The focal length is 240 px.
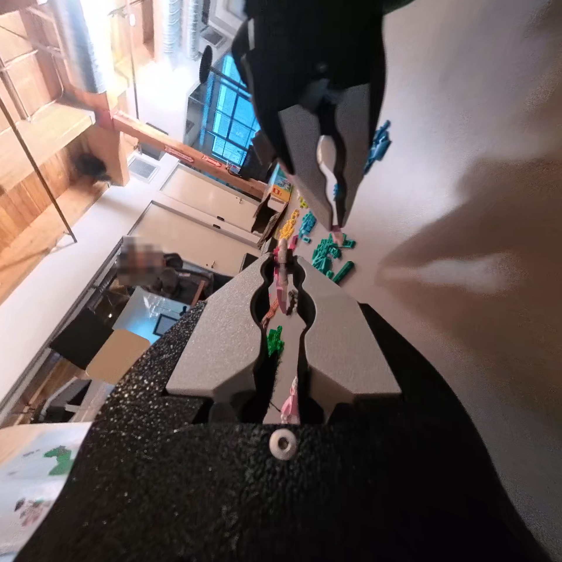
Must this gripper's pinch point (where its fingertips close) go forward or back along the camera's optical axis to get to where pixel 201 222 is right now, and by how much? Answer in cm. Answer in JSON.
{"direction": "forward", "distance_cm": 460.9}

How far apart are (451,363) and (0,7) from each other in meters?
3.627

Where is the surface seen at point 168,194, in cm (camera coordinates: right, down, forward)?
(-225.1, -173.1, 470.3)

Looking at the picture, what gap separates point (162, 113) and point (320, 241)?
18.241ft

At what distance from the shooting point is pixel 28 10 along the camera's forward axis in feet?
7.727

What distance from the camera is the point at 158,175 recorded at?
15.582 ft

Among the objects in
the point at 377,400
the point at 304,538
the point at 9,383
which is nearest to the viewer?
the point at 304,538

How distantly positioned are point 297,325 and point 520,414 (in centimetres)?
22.7

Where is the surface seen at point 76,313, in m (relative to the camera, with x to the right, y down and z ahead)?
(-2.920, 0.458, 3.372)

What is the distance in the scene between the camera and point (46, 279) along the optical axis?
328.7 cm

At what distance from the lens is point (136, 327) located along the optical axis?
3602mm

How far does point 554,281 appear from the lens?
0.299 ft

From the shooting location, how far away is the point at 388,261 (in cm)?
18.5

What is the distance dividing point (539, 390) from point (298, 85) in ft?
0.626

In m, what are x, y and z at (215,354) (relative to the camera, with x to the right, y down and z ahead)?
(-0.021, 0.023, 0.074)

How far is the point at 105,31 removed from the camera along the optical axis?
7.414ft

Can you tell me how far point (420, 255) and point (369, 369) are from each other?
118mm

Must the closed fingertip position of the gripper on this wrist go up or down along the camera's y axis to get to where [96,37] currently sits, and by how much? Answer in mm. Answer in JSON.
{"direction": "up", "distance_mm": 2243}

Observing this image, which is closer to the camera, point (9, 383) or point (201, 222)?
point (9, 383)

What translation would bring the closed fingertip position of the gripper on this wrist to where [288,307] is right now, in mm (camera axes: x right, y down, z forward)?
(10, 55, 197)

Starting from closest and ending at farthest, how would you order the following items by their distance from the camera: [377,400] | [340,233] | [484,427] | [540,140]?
[377,400] < [484,427] < [540,140] < [340,233]

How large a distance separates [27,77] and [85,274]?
92.08 inches

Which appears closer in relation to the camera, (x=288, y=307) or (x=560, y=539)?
(x=560, y=539)

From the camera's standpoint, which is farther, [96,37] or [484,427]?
[96,37]

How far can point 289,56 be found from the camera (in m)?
0.138

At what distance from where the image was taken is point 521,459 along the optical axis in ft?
0.267

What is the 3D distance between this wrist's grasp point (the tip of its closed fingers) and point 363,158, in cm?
10.5
